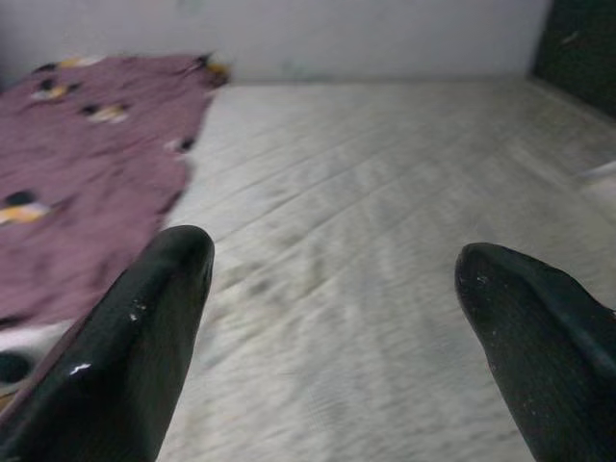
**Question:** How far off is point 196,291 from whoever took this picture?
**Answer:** 9.0 centimeters

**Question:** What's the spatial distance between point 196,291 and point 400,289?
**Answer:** 50.0 centimeters

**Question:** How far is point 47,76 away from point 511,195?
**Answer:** 133.2 centimeters

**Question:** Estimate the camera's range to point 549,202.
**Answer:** 74.8 centimeters

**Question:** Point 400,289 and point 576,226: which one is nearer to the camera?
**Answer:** point 400,289

